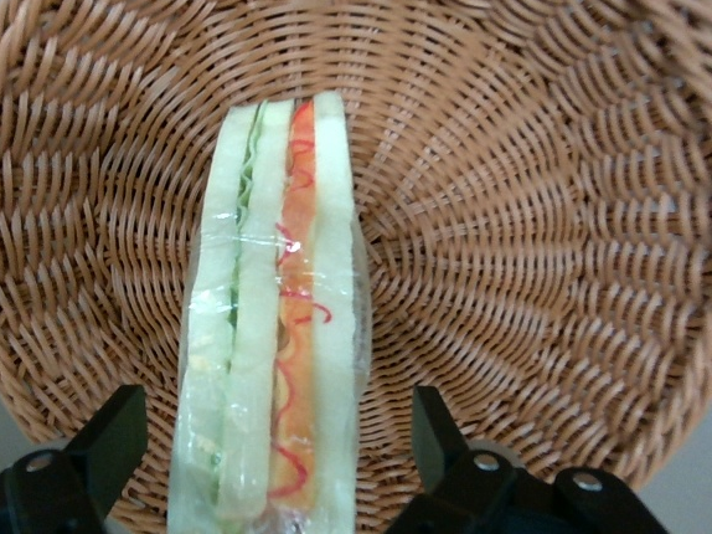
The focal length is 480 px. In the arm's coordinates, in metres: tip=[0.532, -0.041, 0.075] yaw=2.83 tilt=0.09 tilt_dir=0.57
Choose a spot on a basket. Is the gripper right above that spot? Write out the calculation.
Basket: pixel (522, 81)
Going straight down, the gripper lands at: (282, 396)
Error right in the picture: about 0.092 m
Error up in the picture: about 0.106 m
Picture right, in the arm's axes = (cos(yaw), sin(yaw)) = (cos(2.83), sin(2.83)) = (-0.952, 0.307)
Picture up, in the arm's axes = (-sin(yaw), cos(yaw)) = (-0.307, -0.952)
Move = error right * picture right + error up * picture up = 0.092 * (-0.952, 0.307) + 0.106 * (-0.307, -0.952) = (-0.120, -0.073) m
Target = tip + move = (0.532, -0.041) + (-0.120, -0.073) = (0.412, -0.114) m
Distance to move = sqrt((-0.120)^2 + (-0.073)^2) = 0.140 m
Lined up (within 0.02 m)? 0.140 >= 0.02, so no
